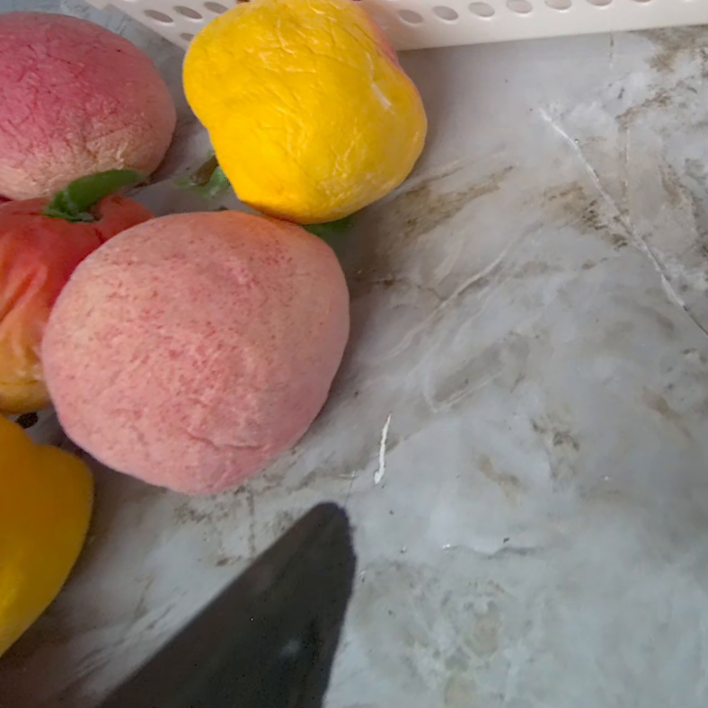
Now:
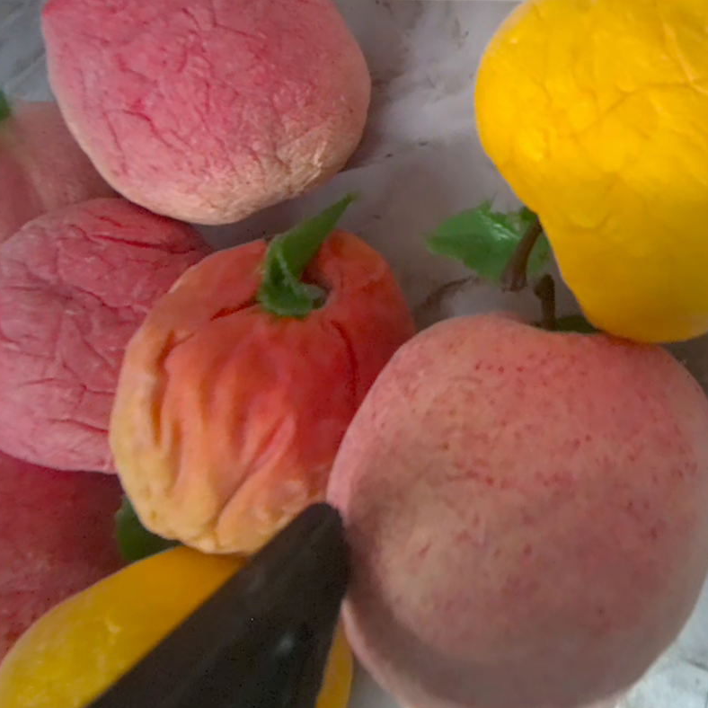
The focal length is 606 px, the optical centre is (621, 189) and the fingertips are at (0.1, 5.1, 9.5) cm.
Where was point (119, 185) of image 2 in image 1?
out of view
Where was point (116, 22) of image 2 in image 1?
out of view
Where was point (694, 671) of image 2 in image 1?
[339, 483]
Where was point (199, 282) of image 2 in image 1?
[5, 205]
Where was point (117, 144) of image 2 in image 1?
out of view
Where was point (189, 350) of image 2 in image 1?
out of view
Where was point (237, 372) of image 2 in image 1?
[11, 238]
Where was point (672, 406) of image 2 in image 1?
[285, 239]
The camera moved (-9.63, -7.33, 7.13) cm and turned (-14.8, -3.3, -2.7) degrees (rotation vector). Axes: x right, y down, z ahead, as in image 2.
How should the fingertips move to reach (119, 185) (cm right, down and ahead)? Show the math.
Match in image 1: out of view, so can't triangulate
Estimated depth ~ 14.5 cm
Right of the camera = (x - centre x) * depth / focal length = (119 - 621) * 14.5 / 606 = -12.0 cm
Down from the camera = (y - centre y) * depth / focal length = (185 - 189) * 14.5 / 606 = -0.1 cm
From the fingertips = (right, down, depth) - fingertips = (-12.0, -0.1, 14.5) - (0.1, 5.1, 9.5) = (-12.1, -5.2, 5.0) cm
Between the fingers? no
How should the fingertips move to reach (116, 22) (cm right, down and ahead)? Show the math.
Match in image 1: out of view, so can't triangulate
Estimated depth ~ 12.7 cm
Right of the camera ~ -10.6 cm
Down from the camera ~ -3.3 cm
From the fingertips = (right, down, depth) - fingertips = (-10.6, -3.3, 12.7) - (0.1, 5.1, 9.5) = (-10.7, -8.4, 3.2) cm
Between the fingers? no
